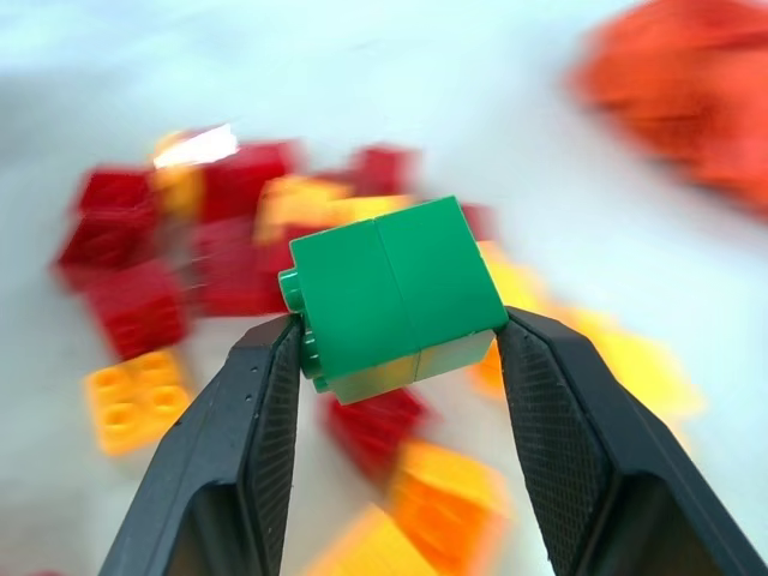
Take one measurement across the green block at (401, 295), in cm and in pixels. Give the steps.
True size ≈ 3.9 cm
Opposite edges: (305, 327), (486, 268)
Size in pixels = √((486 - 305)² + (327 - 268)²) = 190 px
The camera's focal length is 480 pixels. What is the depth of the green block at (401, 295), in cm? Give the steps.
Depth = focal length × true size / size in pixels = 480 × 3.9 / 190 = 9.9 cm
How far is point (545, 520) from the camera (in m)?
0.074
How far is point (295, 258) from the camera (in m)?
0.100
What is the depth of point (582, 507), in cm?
6.2
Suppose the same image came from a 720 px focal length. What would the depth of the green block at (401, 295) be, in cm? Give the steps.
Depth = focal length × true size / size in pixels = 720 × 3.9 / 190 = 14.8 cm
